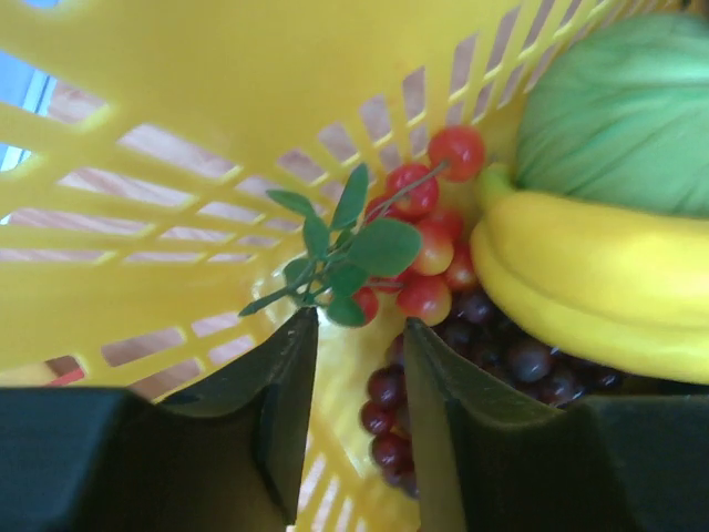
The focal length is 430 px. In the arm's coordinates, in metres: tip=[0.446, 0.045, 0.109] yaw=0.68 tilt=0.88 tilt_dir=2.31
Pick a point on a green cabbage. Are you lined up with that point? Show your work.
Green cabbage: at (614, 130)
Where the gripper would land, going straight down: (370, 308)
Gap right in the image ≈ 0.089 m
Gap up in the image ≈ 0.071 m
Image right, in the arm's axes = (cos(yaw), sin(yaw)) = (cos(0.68), sin(0.68)) = (0.778, 0.629)
Image up, in the arm's axes = (-sin(yaw), cos(yaw)) = (-0.629, 0.778)
Move = gap right × image right + gap up × image up = 0.089 × (0.778, 0.629) + 0.071 × (-0.629, 0.778) = (0.025, 0.111) m
Target = tip + move = (0.446, 0.045) + (0.025, 0.111) = (0.471, 0.156) m
Length of the move = √(0.025² + 0.111²) = 0.114 m
Lined up (within 0.02 m)? 0.114 ≥ 0.02, so no
